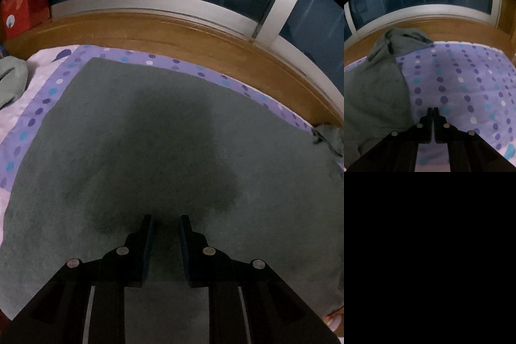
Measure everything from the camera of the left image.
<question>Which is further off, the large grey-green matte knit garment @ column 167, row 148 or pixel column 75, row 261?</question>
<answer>The large grey-green matte knit garment @ column 167, row 148.</answer>
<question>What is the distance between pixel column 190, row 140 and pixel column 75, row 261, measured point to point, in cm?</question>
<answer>Around 14.0 cm.</answer>
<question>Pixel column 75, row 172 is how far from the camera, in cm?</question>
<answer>Around 12.1 cm.</answer>
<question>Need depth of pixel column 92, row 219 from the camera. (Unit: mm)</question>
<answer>Around 110 mm.</answer>
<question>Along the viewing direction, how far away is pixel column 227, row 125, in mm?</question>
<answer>Around 180 mm.</answer>
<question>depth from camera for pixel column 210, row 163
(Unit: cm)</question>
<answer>Around 15.3 cm.</answer>
